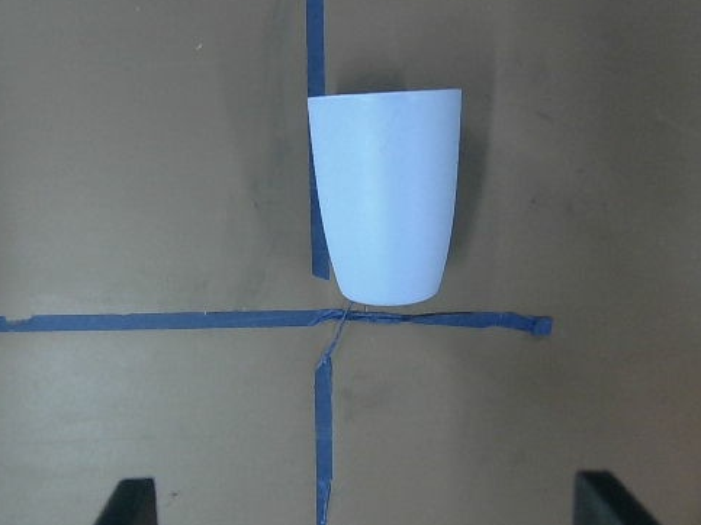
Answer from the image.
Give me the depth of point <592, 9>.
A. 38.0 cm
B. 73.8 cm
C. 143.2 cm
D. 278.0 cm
A. 38.0 cm
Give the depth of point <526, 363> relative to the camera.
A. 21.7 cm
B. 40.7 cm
B. 40.7 cm
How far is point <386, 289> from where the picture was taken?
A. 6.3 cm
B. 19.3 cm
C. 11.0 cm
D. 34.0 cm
D. 34.0 cm
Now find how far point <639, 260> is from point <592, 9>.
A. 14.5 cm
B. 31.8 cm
A. 14.5 cm
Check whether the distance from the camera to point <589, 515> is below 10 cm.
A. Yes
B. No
B. No
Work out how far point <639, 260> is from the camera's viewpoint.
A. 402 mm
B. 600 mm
A. 402 mm
